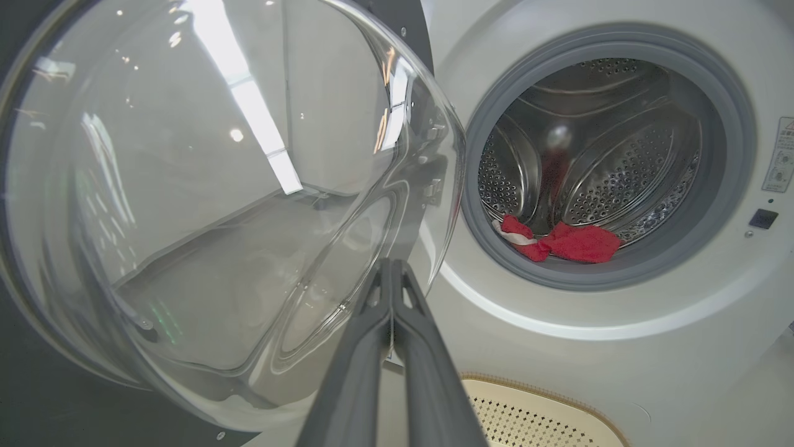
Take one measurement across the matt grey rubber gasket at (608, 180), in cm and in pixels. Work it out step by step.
Actual size ≈ 31.4 cm
Opposite edges: (601, 290), (618, 25)
Size in pixels = √((618 - 601)² + (290 - 25)²) = 266 px
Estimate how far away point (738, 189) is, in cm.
30.8
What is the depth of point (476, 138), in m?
0.380
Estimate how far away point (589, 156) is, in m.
0.589
